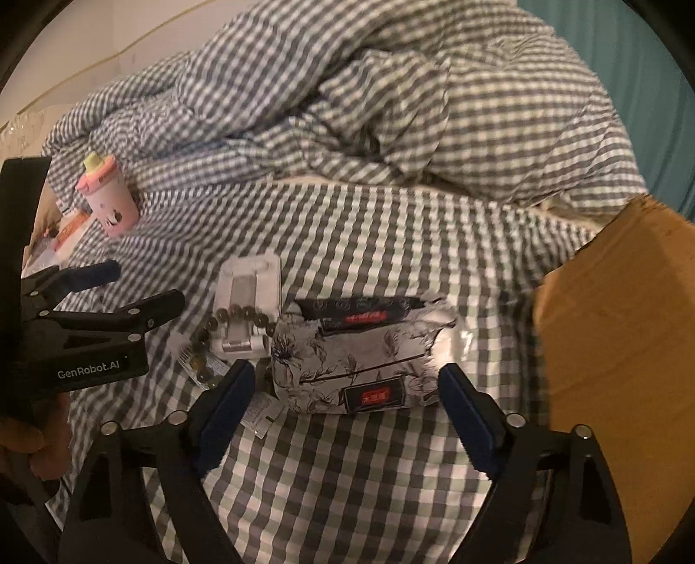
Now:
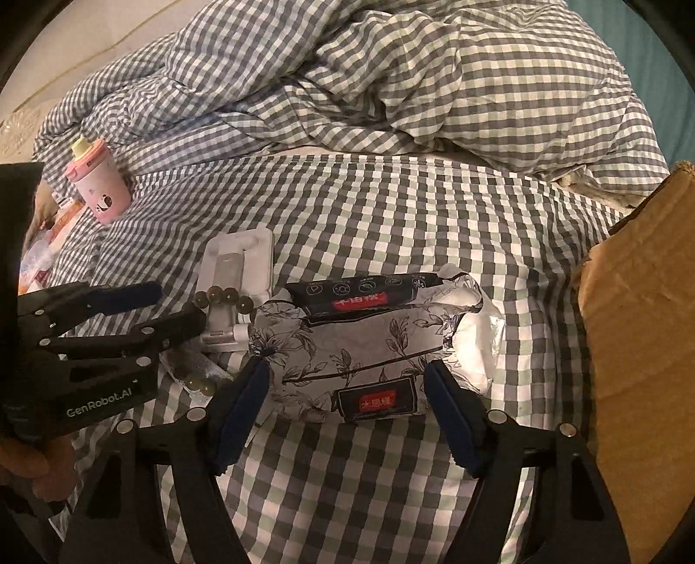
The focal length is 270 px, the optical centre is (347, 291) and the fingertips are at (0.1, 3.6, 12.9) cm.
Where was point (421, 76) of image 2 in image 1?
[413, 116]
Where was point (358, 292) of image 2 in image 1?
[357, 309]
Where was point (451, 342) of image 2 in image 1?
[430, 351]
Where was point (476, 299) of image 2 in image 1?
[451, 317]
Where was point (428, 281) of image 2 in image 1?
[412, 303]
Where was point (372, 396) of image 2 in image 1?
[371, 392]
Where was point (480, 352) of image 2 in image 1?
[453, 359]
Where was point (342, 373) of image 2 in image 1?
[349, 373]
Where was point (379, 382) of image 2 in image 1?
[376, 381]
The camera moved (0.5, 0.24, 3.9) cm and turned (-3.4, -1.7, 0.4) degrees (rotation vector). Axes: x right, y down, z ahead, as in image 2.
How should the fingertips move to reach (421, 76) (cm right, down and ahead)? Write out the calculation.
Match in image 1: (413, 116)
Lens distortion: too large to triangulate
Depth by eye ≈ 19.2 cm
Right of the camera ≈ 7.2 cm
Down from the camera ≈ -21.0 cm
From the fingertips = (right, down, depth) - fingertips = (7.2, -21.0, 19.2) - (0.1, 3.6, 12.9) = (7.1, -24.6, 6.3) cm
Between the fingers? no
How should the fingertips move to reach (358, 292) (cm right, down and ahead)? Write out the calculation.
Match in image 1: (357, 309)
Lens distortion: small
With the camera's turn undone = (357, 309) rotated by (3.4, 1.7, -0.4) degrees = (365, 293)
Shift in x = 365 - 358 = 7 px, too small to triangulate
Depth by eye ≈ 13.7 cm
Right of the camera = (x - centre x) × depth / focal length = (358 - 347) × 13.7 / 270 = 0.6 cm
Down from the camera = (y - centre y) × depth / focal length = (292 - 291) × 13.7 / 270 = 0.1 cm
From the fingertips = (right, down, depth) - fingertips = (0.6, 0.1, 13.7) - (0.1, 3.6, 12.9) = (0.5, -3.5, 0.8) cm
Between the fingers? no
